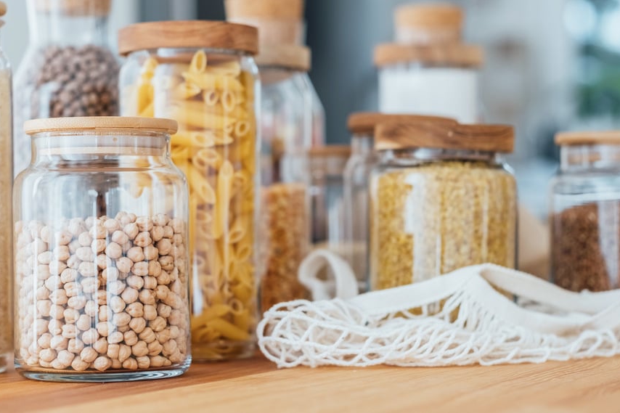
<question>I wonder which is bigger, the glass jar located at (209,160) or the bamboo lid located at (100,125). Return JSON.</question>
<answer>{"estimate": "glass jar"}</answer>
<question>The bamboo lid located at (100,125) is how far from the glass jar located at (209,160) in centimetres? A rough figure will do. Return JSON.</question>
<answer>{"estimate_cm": 12}</answer>
